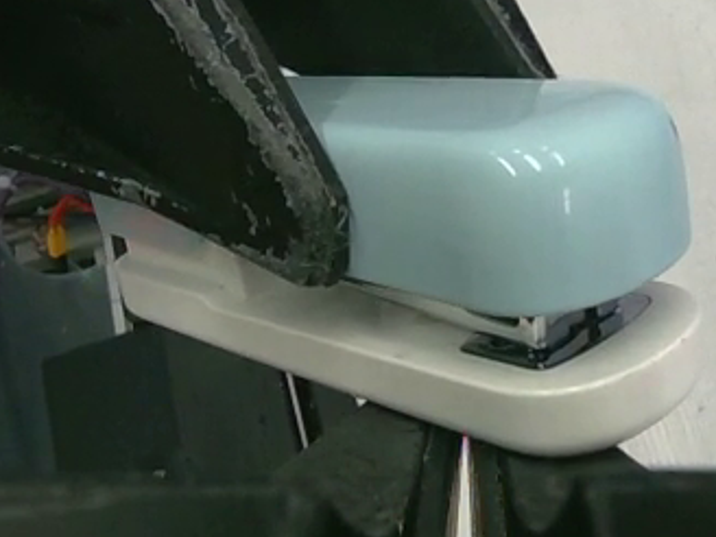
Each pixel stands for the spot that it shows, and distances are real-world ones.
Next, the distance between the spot at (370, 420) and the spot at (265, 64). 0.040 m
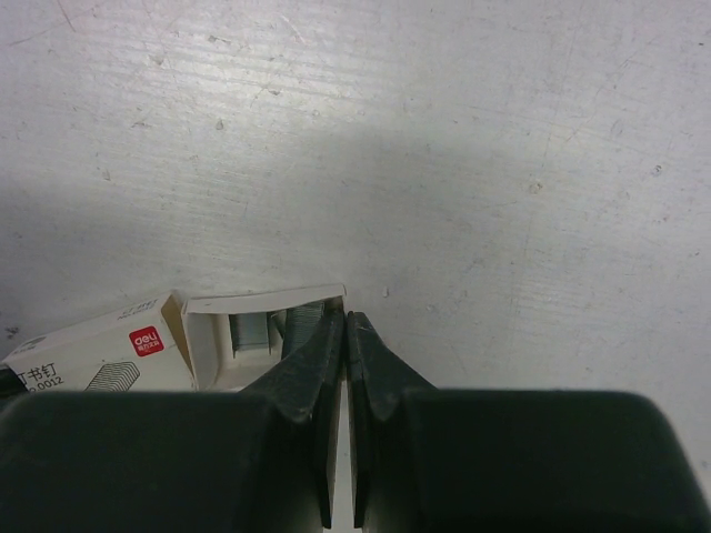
Next, the distance between the spot at (674, 192) and the spot at (231, 118). 0.153 m
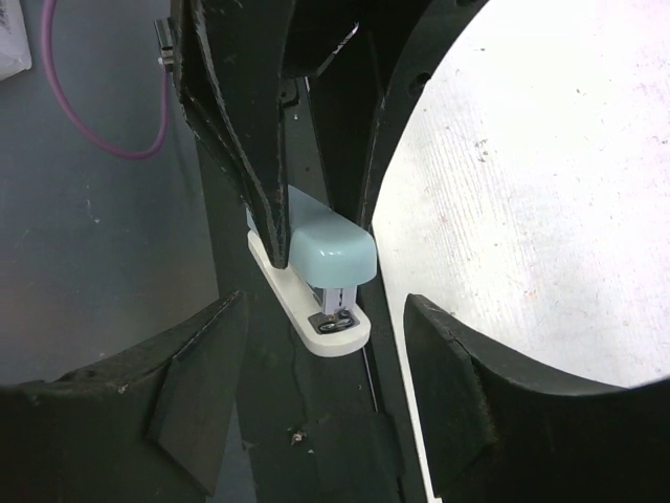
Next, the distance between the spot at (228, 230) and the spot at (340, 128). 0.287 m
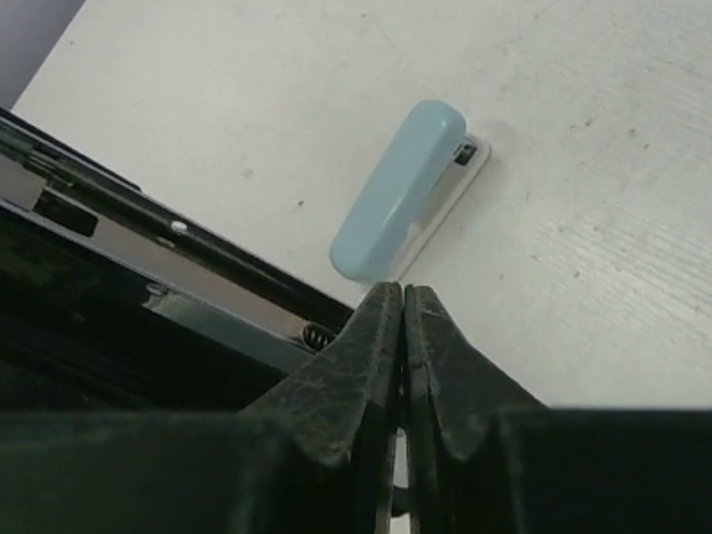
Next, the distance between the spot at (667, 335) and the spot at (347, 335). 0.251 m
